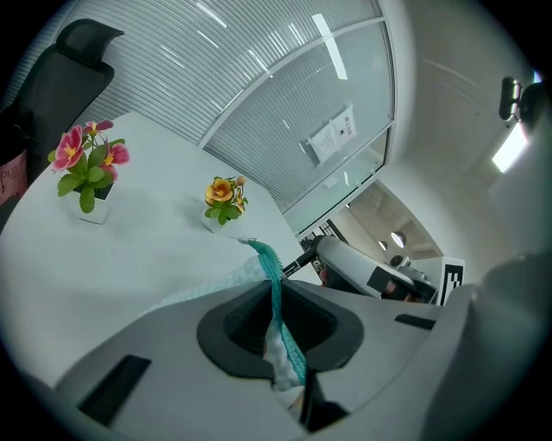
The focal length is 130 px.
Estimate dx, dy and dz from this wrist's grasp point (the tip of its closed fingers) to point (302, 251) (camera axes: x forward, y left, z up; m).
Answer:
(0.618, -0.152, -0.143)

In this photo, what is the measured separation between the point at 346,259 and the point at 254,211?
1.730ft

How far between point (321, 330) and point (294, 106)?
95.7 cm

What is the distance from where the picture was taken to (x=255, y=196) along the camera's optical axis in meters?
0.745

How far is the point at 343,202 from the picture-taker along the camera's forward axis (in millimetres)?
2056

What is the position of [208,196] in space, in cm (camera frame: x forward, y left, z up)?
(24.6, 13.5, 4.3)

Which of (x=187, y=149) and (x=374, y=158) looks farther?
(x=374, y=158)

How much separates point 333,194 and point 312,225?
0.643 metres

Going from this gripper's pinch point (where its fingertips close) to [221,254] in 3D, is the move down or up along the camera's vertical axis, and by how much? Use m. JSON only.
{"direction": "down", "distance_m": 0.036}

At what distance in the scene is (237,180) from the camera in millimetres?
304

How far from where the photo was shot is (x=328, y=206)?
2.101m

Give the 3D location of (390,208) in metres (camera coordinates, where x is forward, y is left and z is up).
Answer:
(3.327, -3.663, 0.319)

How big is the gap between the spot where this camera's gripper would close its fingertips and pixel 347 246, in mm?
65

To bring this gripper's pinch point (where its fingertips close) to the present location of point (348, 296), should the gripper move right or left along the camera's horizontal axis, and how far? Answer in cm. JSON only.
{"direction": "right", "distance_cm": 3.5}

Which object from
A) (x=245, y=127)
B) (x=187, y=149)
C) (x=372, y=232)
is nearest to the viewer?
(x=187, y=149)

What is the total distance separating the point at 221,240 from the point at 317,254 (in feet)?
0.910

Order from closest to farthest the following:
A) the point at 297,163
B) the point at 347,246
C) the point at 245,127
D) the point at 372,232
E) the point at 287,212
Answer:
the point at 347,246, the point at 245,127, the point at 297,163, the point at 287,212, the point at 372,232

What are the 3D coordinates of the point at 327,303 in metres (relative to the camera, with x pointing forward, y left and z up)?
(0.060, -0.028, -0.046)

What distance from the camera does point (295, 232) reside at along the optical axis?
7.543 feet

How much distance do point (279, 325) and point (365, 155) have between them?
82.45 inches

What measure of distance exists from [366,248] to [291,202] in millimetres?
4345

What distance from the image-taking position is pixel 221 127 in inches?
23.14

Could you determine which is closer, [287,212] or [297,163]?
[297,163]

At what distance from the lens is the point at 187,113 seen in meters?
0.450

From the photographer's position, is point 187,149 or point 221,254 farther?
point 187,149

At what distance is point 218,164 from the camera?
63.9 cm

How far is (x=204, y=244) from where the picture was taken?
28.2cm
